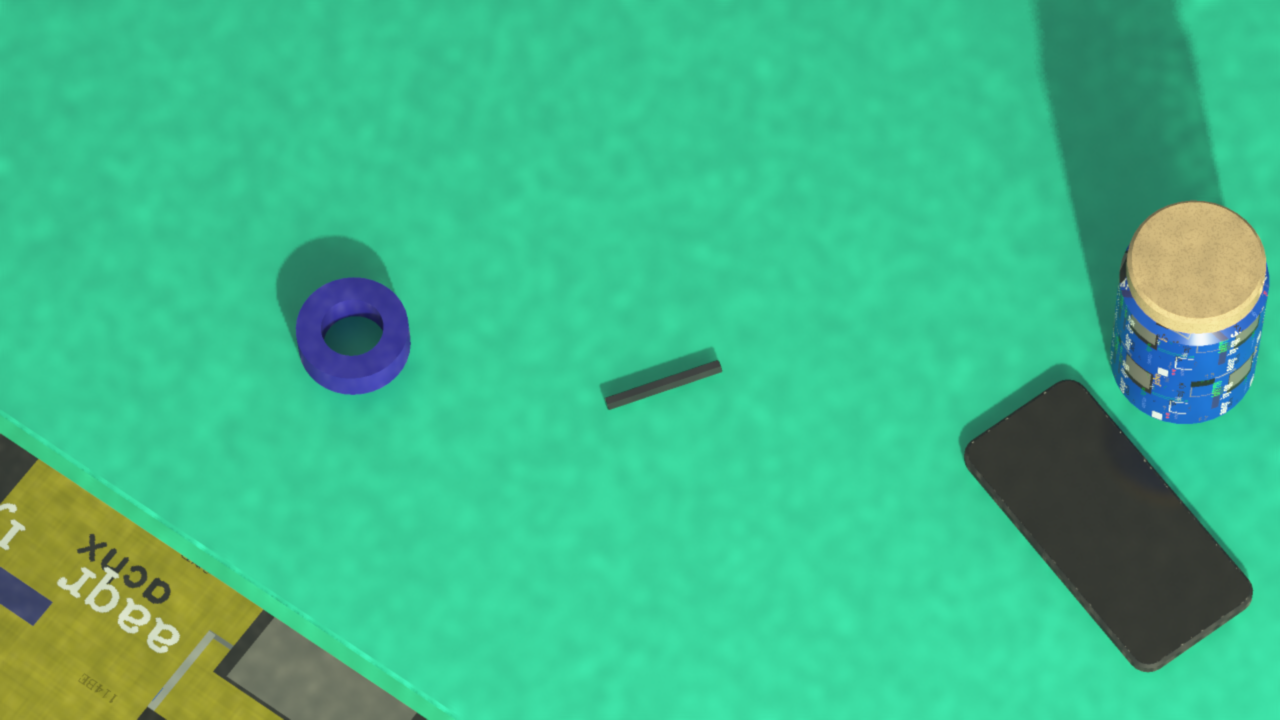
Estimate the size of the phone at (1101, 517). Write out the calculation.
Real span ≈ 15.4 cm
Edges: (1014, 412), (1203, 638)
Apparent span = √((1203 − 1014)² + (638 − 412)²) = 295 px
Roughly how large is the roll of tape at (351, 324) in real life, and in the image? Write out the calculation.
Real span ≈ 6.1 cm
Edges: (346, 278), (360, 393)
Apparent span = √((360 − 346)² + (393 − 278)²) = 116 px
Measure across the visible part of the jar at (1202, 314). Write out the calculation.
Real span ≈ 7.3 cm
Edges: (1116, 300), (1262, 324)
Apparent span = √((1262 − 1116)² + (324 − 300)²) = 148 px
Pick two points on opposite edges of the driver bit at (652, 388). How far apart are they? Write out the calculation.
Real span ≈ 6.1 cm
Edges: (606, 404), (720, 365)
Apparent span = √((720 − 606)² + (404 − 365)²) = 120 px
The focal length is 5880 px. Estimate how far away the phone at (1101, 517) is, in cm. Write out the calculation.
Depth = focal length × real span ÷ apparent span = 5880 × 15.4 ÷ 295 = 307.0 cm
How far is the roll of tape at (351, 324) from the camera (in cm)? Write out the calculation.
Depth = focal length × real span ÷ apparent span = 5880 × 6.1 ÷ 116 = 309.2 cm
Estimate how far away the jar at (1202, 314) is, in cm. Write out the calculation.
Depth = focal length × real span ÷ apparent span = 5880 × 7.3 ÷ 148 = 290.0 cm
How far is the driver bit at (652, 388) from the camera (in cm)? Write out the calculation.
Depth = focal length × real span ÷ apparent span = 5880 × 6.1 ÷ 120 = 298.9 cm
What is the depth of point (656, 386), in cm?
298.8
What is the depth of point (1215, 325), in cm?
288.1
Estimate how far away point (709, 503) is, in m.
2.97
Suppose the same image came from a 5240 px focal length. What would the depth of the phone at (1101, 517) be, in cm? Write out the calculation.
Depth = focal length × real span ÷ apparent span = 5240 × 15.4 ÷ 295 = 273.5 cm
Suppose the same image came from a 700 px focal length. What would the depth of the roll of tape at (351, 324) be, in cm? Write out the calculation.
Depth = focal length × real span ÷ apparent span = 700 × 6.1 ÷ 116 = 36.8 cm
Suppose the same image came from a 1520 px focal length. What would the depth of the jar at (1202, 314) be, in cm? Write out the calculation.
Depth = focal length × real span ÷ apparent span = 1520 × 7.3 ÷ 148 = 75.0 cm
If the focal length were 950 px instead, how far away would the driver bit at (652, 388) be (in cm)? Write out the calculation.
Depth = focal length × real span ÷ apparent span = 950 × 6.1 ÷ 120 = 48.3 cm
